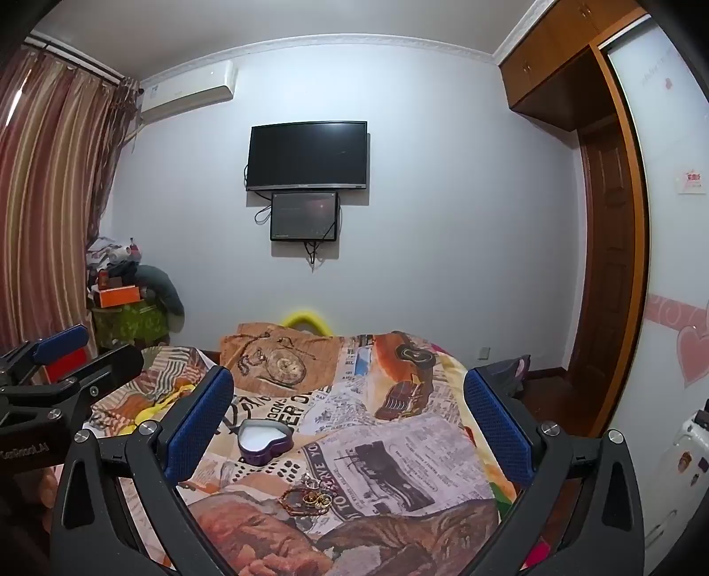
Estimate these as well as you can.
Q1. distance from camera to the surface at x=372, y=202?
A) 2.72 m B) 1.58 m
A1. B

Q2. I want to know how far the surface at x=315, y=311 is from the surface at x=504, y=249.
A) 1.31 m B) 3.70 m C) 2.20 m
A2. A

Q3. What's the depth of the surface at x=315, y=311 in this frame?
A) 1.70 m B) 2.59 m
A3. A

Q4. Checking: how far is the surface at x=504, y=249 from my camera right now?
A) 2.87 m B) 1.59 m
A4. B

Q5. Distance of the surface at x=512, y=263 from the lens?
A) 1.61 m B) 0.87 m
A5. A

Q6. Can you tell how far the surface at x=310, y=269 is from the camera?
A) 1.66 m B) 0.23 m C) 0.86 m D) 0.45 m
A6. A

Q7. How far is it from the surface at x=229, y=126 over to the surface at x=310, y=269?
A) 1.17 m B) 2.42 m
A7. A

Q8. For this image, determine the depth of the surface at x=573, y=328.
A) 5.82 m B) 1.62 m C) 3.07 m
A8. B

